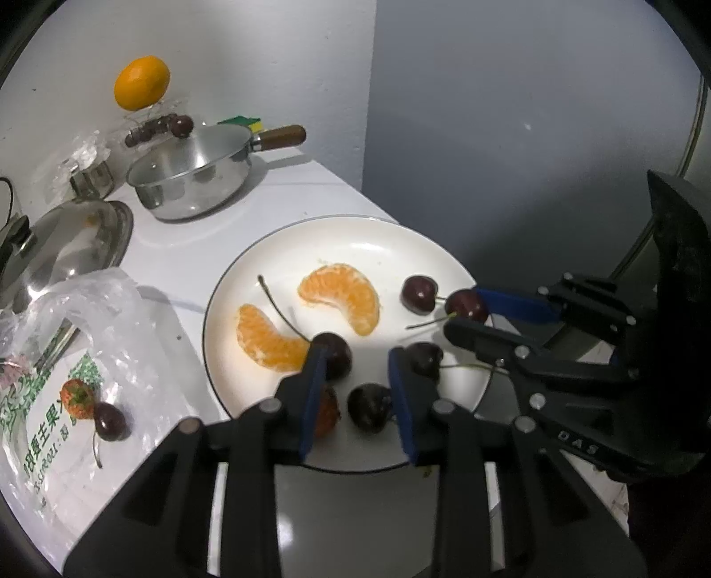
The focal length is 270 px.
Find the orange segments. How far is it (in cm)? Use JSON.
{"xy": [342, 296], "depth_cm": 17.8}
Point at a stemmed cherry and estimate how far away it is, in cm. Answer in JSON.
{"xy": [336, 356], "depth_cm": 14.5}
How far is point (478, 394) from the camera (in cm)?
13.2
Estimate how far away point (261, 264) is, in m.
0.193
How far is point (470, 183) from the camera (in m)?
0.344
